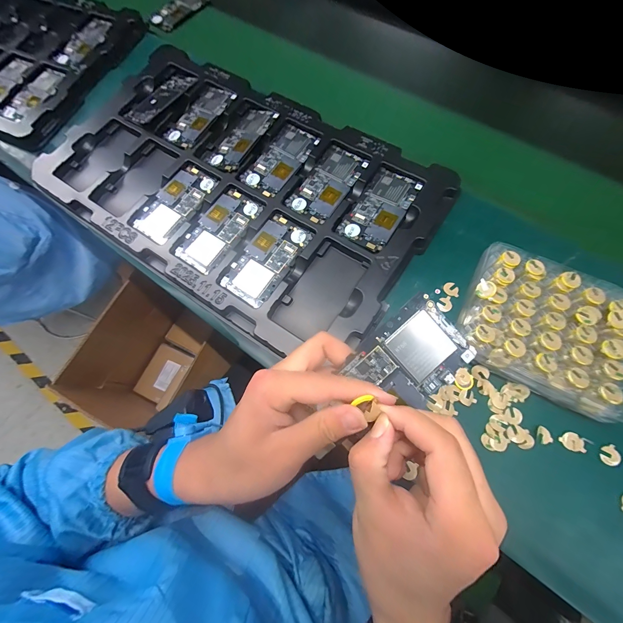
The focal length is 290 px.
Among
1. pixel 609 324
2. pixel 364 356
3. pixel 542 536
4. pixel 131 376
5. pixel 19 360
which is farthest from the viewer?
pixel 19 360

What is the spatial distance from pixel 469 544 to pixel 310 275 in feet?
0.97

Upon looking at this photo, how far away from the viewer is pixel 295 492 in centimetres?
40.1

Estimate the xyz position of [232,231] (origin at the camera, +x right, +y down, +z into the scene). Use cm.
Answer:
(-11.1, -11.2, 40.5)

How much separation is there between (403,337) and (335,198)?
25.7 centimetres

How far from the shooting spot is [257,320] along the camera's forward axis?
0.35 m

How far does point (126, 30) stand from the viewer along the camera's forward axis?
1.824ft

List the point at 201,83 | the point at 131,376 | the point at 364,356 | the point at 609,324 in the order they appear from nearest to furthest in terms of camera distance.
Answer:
the point at 364,356 → the point at 609,324 → the point at 201,83 → the point at 131,376

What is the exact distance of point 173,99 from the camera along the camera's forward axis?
0.47m

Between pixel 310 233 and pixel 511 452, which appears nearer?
pixel 511 452

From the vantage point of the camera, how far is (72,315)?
1.16 meters

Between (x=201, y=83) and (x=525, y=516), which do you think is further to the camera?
(x=201, y=83)

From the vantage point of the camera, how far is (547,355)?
298 millimetres

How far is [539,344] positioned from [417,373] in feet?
0.61

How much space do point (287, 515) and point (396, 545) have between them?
0.27 meters

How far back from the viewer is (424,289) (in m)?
0.37

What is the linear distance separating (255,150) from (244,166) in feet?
0.11

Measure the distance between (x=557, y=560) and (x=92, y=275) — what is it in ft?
3.81

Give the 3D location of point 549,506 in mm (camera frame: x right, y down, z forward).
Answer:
(239, 196, 292)

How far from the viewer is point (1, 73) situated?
56.5 cm

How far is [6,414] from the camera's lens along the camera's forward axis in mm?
1117

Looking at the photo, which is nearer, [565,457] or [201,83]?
[565,457]

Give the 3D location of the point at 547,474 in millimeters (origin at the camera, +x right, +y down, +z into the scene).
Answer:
(242, 167, 298)
